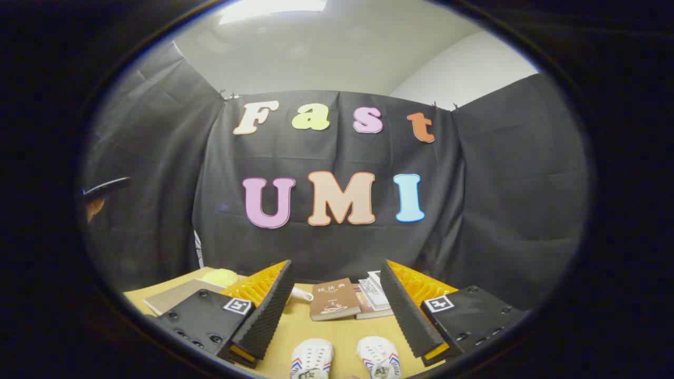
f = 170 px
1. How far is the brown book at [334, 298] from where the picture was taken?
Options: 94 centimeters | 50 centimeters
50 centimeters
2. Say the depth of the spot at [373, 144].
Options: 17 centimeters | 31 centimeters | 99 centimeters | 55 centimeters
99 centimeters
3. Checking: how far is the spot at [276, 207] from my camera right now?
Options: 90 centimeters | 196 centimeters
90 centimeters
